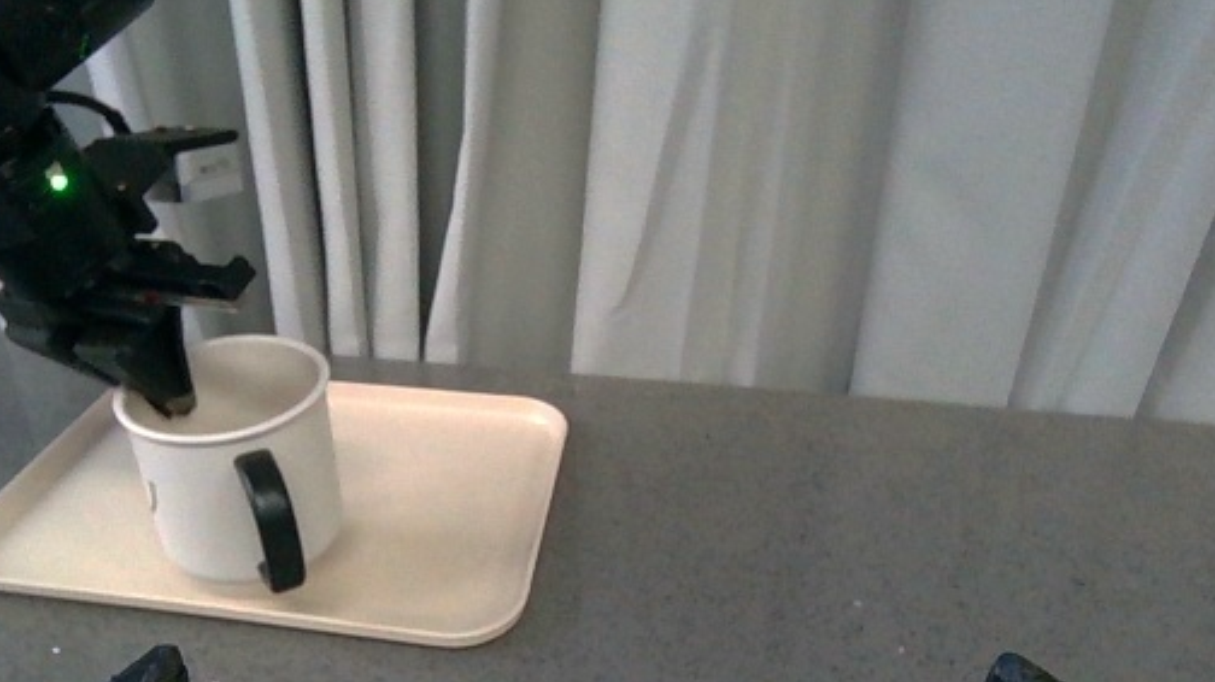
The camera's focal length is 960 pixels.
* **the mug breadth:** 0.09 m
